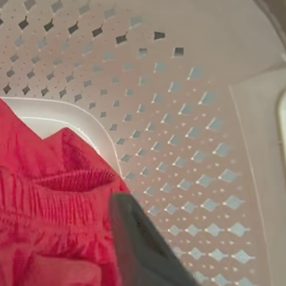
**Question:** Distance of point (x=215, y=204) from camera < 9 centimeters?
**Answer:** nope

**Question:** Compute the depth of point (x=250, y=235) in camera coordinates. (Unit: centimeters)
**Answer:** 15.1 centimeters

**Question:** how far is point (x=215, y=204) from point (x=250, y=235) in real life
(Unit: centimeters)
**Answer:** 1.9 centimeters

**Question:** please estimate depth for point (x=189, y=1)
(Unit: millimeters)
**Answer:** 158 millimeters

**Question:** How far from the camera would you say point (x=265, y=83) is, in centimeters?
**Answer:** 14.7 centimeters

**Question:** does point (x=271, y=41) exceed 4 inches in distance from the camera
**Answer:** yep

